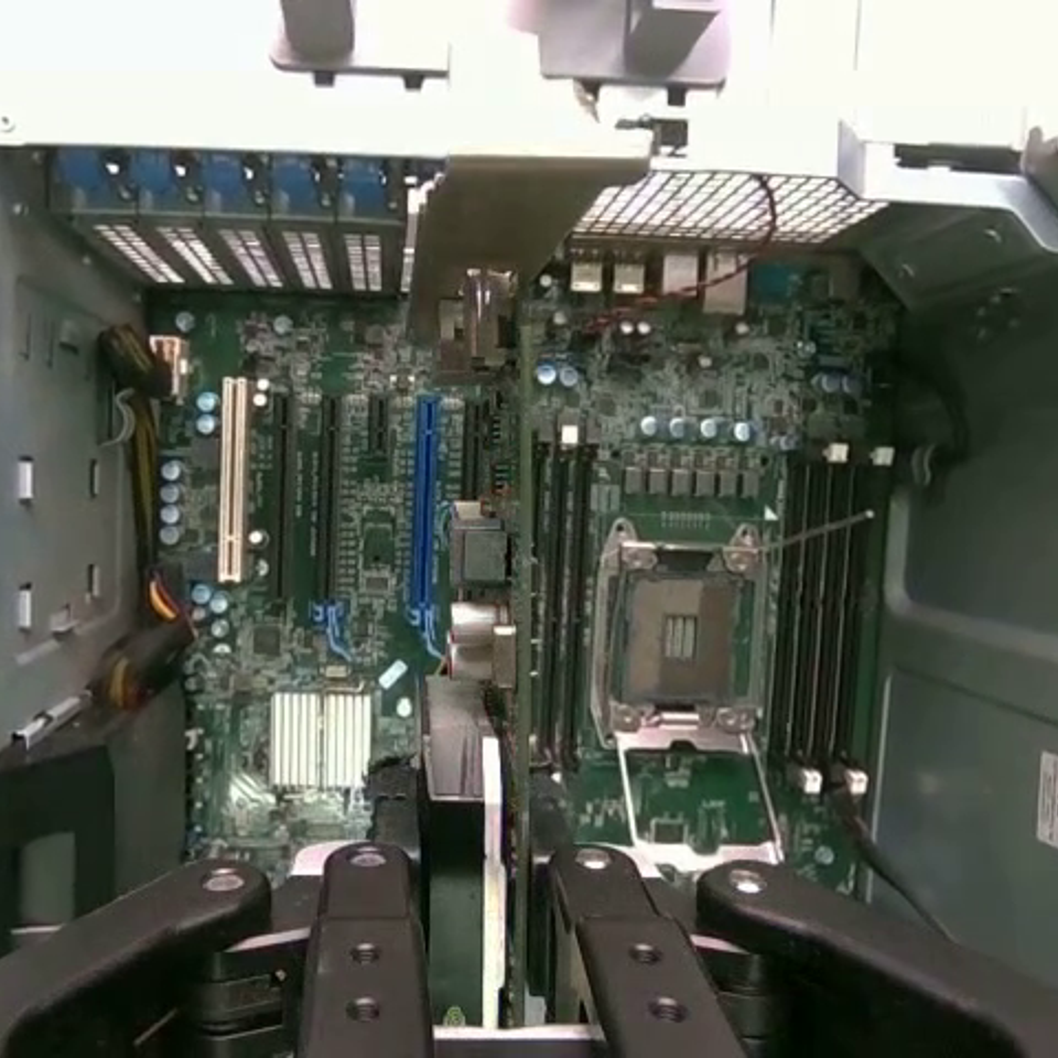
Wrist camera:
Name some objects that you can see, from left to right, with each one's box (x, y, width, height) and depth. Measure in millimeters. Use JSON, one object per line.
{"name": "green computer motherboard", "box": [150, 262, 747, 628], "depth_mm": 382}
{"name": "white expansion slot", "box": [218, 377, 33, 207], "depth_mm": 361}
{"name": "black RAM slot", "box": [269, 392, 29, 212], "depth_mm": 368}
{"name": "silver heatsink", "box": [269, 692, 106, 97], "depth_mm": 380}
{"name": "black RAM slot", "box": [315, 397, 27, 205], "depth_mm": 374}
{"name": "black RAM slot", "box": [368, 395, 22, 61], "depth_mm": 368}
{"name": "blue expansion slot", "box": [408, 395, 33, 233], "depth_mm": 368}
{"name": "black RAM slot", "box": [458, 399, 31, 101], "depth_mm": 373}
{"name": "black RAM slot", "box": [553, 445, 44, 324], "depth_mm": 382}
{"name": "CPU socket", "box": [589, 520, 171, 218], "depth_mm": 385}
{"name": "black RAM slot", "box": [769, 463, 38, 297], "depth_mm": 384}
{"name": "black RAM slot", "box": [798, 465, 37, 295], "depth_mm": 379}
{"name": "black RAM slot", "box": [811, 465, 46, 302], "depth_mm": 380}
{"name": "black cable", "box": [827, 789, 130, 154], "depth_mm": 376}

